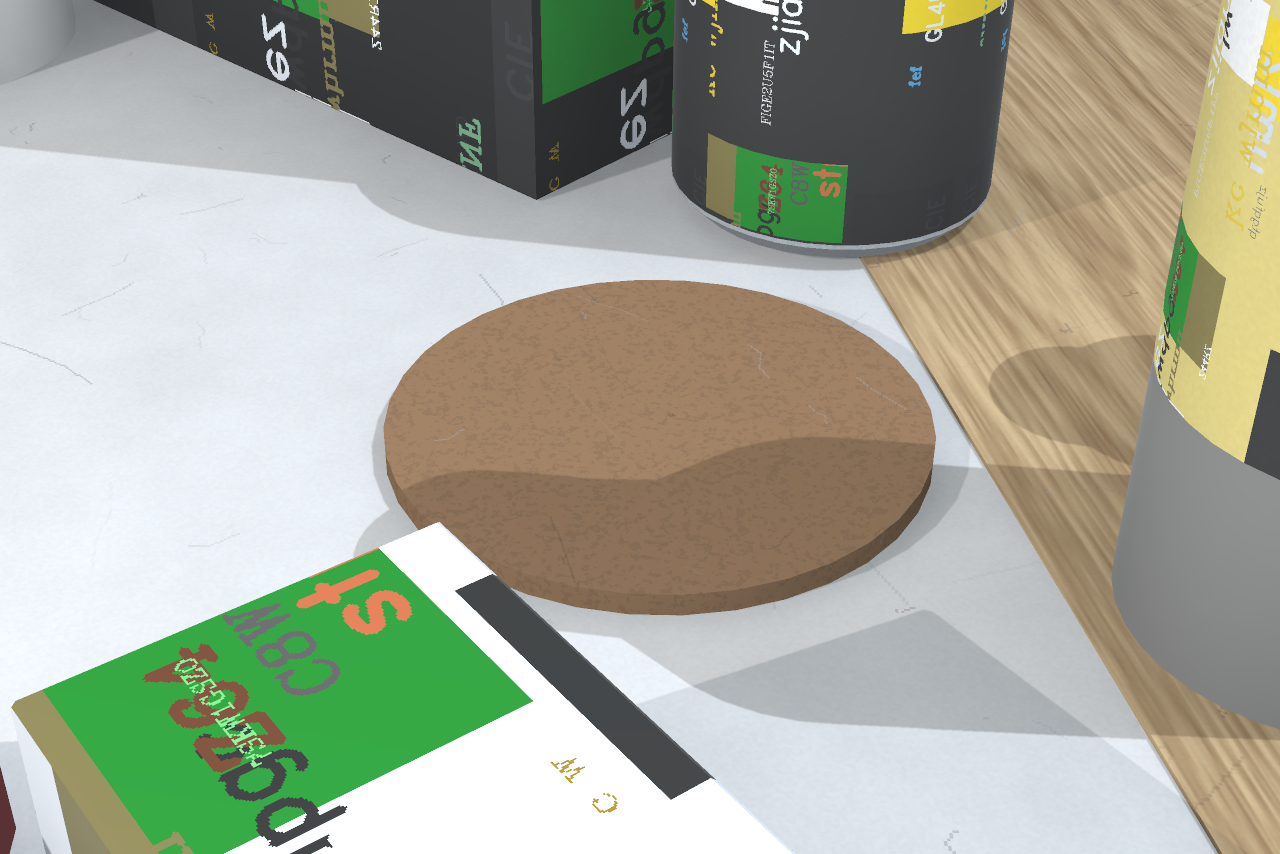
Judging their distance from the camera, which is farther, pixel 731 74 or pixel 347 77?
pixel 347 77

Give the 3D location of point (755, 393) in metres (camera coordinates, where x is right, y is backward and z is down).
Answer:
(0.020, -0.326, -0.006)

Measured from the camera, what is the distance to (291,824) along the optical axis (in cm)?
19.1

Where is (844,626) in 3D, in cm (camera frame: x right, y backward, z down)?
(3.1, -28.2, 3.0)

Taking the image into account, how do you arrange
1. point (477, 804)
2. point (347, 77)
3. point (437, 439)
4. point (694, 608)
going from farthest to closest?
point (347, 77) > point (437, 439) > point (694, 608) > point (477, 804)

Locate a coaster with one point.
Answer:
[661, 446]

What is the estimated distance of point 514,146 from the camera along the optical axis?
388mm

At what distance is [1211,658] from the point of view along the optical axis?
26.4 centimetres

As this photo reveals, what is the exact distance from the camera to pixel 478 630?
0.216 m

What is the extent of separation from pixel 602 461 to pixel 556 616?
3.5 cm

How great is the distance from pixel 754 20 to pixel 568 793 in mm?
190

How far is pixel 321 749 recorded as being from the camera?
200 millimetres

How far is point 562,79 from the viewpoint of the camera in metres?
0.382

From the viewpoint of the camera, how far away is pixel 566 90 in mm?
384

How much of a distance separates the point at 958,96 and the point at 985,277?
36 mm

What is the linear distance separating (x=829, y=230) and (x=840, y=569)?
3.73 inches

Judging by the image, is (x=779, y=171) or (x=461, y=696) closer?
(x=461, y=696)

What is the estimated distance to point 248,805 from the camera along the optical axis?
19.3 centimetres
